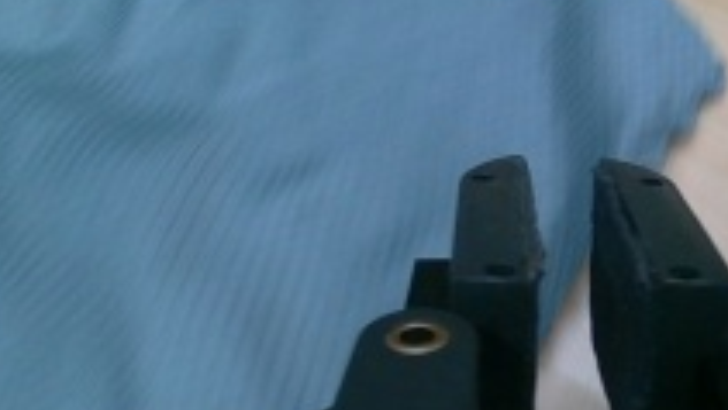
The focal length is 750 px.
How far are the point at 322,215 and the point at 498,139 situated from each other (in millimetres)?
39

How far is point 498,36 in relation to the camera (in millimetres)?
170

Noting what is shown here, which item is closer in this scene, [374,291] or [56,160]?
[374,291]

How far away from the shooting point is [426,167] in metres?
0.154

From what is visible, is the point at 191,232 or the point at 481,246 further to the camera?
the point at 191,232

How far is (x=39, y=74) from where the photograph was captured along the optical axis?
0.632 feet

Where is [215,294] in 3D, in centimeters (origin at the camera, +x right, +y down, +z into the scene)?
(-2.7, 1.7, 14.9)

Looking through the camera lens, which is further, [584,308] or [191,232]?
[191,232]

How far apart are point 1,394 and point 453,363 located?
0.358 ft

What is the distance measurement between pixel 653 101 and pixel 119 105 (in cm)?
11.9

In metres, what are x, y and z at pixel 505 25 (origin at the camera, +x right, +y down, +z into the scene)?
(0.033, -0.042, 0.171)

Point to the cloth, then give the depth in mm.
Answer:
(112, 167), 172 mm

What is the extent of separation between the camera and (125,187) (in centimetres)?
16.8

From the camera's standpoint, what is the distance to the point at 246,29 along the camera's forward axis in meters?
0.187

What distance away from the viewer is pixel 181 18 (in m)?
0.194

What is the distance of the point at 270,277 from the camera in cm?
14.8

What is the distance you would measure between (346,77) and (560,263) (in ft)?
0.227

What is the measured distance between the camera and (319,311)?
142 millimetres
